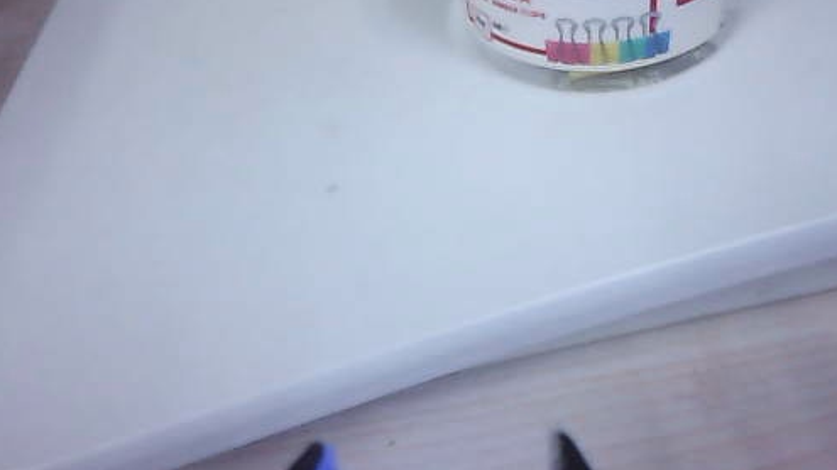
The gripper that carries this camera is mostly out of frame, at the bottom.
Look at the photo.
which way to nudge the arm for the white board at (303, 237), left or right left
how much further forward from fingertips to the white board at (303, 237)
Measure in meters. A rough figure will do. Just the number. 0.12
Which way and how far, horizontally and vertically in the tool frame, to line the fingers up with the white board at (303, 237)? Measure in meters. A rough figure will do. 0.05 to the left; 0.05 down
